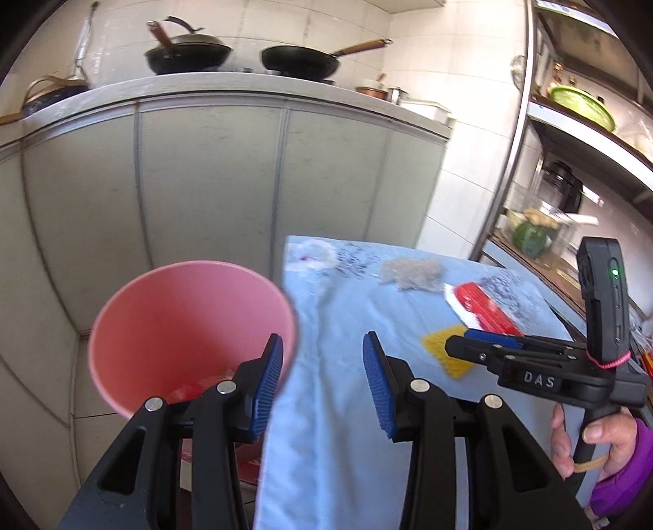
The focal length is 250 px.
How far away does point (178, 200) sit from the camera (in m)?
0.562

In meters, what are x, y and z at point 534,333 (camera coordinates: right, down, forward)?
(0.354, 0.096, 0.307)

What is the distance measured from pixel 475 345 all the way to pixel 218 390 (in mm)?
181

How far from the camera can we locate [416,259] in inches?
15.82

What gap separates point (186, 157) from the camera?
0.511m

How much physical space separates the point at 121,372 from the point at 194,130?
0.554 meters

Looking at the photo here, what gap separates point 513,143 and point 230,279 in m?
0.666

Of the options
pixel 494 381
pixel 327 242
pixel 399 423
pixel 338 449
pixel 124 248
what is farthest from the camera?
pixel 124 248

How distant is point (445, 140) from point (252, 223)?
91.1 cm

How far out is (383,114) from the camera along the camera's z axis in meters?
0.706

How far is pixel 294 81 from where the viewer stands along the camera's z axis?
20.06 inches

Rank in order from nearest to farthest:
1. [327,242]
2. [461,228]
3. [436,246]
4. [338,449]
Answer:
[338,449], [327,242], [461,228], [436,246]

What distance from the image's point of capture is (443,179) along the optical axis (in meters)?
1.009

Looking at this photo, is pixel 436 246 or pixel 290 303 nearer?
pixel 290 303

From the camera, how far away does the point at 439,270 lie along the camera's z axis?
35.0 centimetres

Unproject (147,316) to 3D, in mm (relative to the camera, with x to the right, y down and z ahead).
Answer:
(-230, 52, 265)

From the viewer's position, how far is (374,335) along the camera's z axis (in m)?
0.115

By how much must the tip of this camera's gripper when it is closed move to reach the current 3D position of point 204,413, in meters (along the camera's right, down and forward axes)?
(-0.036, 0.007, -0.069)

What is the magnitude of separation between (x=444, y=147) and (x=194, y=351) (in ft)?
3.898

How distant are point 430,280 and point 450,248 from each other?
86.5cm

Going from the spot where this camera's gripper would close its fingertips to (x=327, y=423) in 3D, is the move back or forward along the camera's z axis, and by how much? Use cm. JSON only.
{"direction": "forward", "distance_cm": 3.9}

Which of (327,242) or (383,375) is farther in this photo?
(327,242)

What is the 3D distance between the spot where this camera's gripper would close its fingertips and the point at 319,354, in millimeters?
105

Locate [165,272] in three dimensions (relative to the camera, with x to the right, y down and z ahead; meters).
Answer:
(-0.204, -0.006, 0.277)

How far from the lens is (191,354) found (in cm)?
33.9

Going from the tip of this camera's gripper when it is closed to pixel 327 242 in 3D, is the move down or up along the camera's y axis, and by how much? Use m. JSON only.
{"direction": "up", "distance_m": 0.088}
